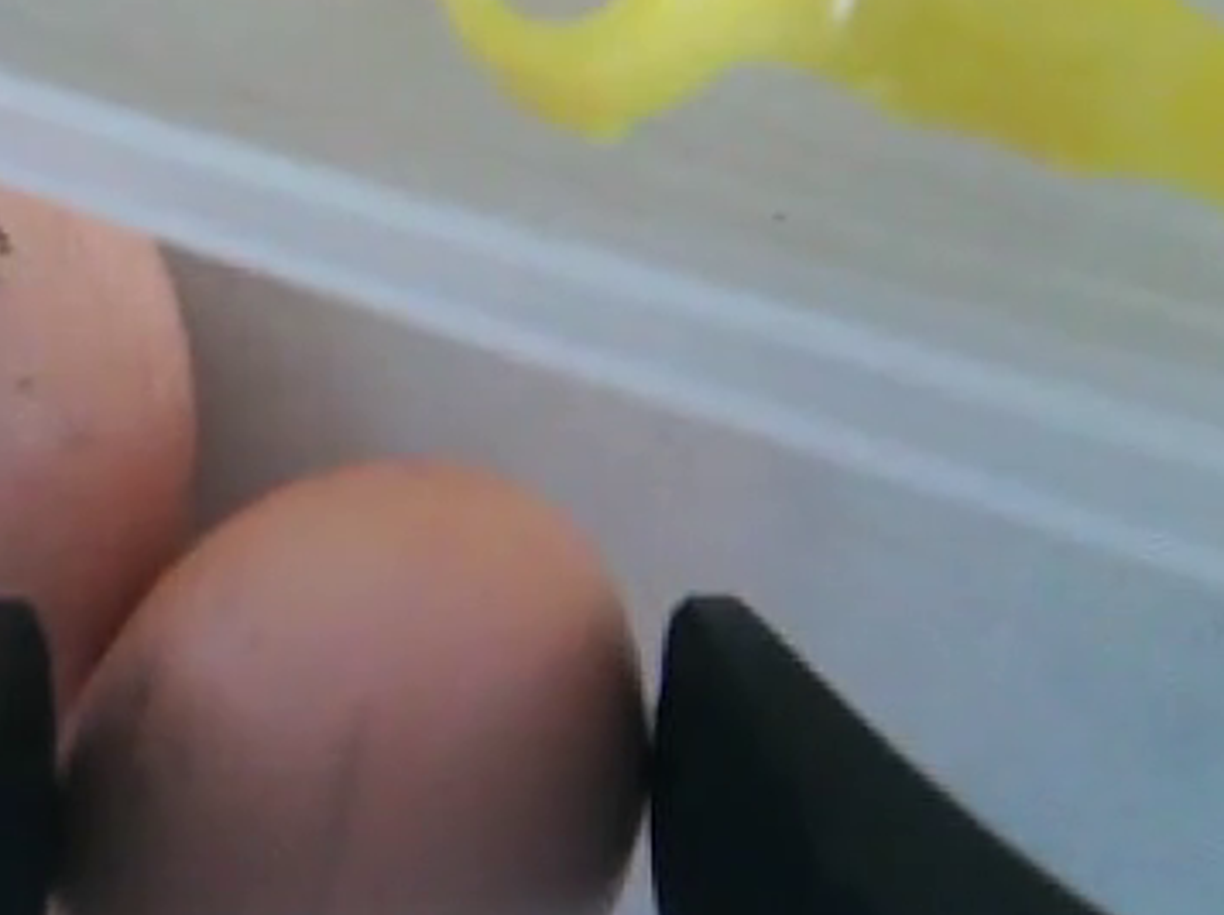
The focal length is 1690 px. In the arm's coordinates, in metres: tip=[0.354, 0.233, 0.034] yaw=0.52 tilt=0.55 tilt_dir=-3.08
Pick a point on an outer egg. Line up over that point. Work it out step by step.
Outer egg: at (337, 789)
Spot straight below the gripper: (361, 720)
Gap right in the image ≈ 0.004 m
Gap up in the image ≈ 0.000 m
Image right, in the arm's axes = (cos(yaw), sin(yaw)) = (cos(0.52), sin(0.52)) = (0.868, 0.497)
Image up, in the arm's axes = (-sin(yaw), cos(yaw)) = (-0.497, 0.868)
Move = gap right × image right + gap up × image up = 0.004 × (0.868, 0.497) + 0.000 × (-0.497, 0.868) = (0.003, 0.002) m
New position = tip + move = (0.354, 0.233) + (0.003, 0.002) = (0.357, 0.235) m
Distance to move = √(0.003² + 0.002²) = 0.004 m
Lined up already (within 0.02 m)? 0.004 < 0.02, so yes
